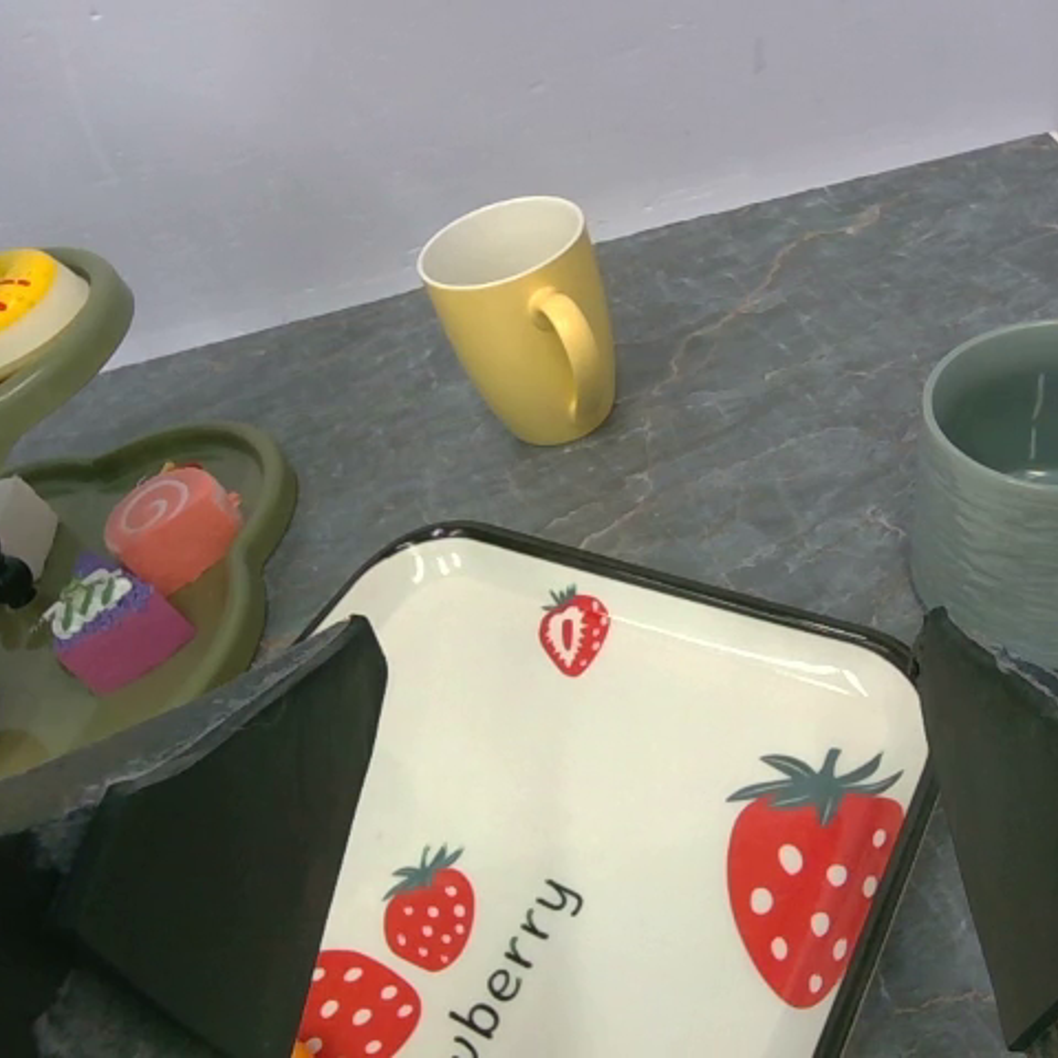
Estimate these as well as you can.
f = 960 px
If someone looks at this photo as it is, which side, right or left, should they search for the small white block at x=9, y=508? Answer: Left.
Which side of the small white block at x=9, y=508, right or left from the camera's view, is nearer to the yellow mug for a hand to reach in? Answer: Right.
